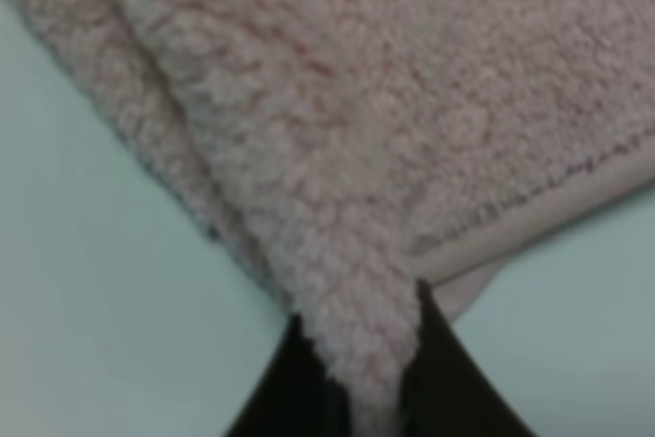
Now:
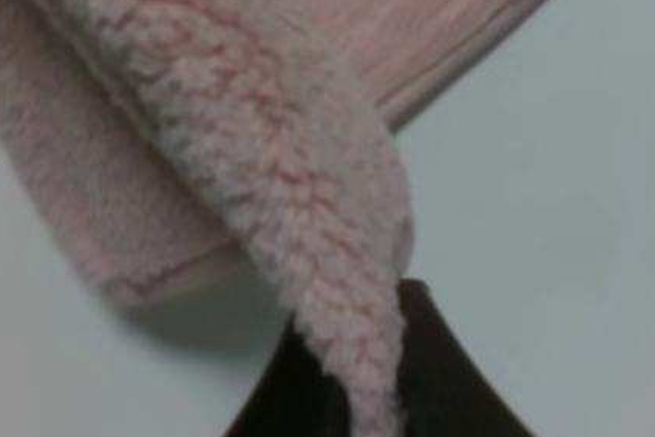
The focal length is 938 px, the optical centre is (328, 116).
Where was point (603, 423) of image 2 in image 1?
out of view
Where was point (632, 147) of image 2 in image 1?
out of view
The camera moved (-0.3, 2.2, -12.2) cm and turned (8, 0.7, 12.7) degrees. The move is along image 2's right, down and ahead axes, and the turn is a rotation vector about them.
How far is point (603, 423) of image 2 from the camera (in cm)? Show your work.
In image 1: out of view, so can't triangulate
Depth ≈ 24.5 cm
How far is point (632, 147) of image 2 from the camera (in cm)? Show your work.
In image 1: out of view, so can't triangulate
Depth ≈ 24.8 cm
